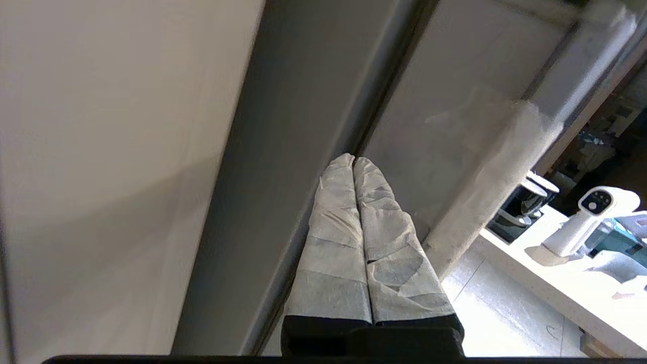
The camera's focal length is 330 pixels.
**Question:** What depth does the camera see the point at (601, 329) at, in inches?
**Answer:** 21.3 inches

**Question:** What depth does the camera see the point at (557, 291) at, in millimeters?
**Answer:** 557 millimeters

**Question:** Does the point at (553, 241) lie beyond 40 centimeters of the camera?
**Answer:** Yes

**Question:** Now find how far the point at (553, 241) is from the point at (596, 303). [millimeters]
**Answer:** 120 millimeters

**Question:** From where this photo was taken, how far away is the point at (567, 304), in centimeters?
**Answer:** 55.6 centimeters

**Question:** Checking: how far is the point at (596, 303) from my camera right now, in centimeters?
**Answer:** 56.5 centimeters

